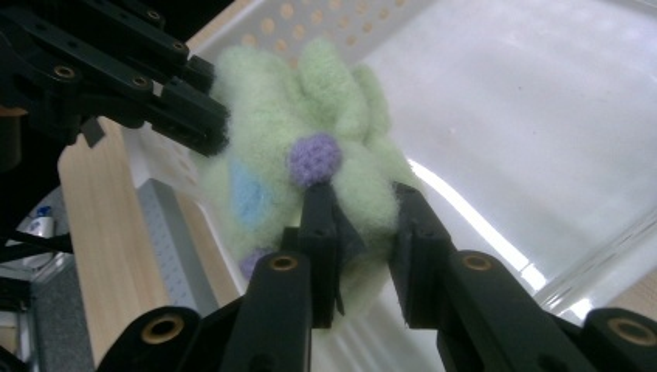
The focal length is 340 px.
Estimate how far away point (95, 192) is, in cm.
30.8
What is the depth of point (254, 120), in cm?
9.9
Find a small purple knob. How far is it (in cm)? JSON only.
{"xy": [315, 158], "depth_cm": 9.1}
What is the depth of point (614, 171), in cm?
16.5
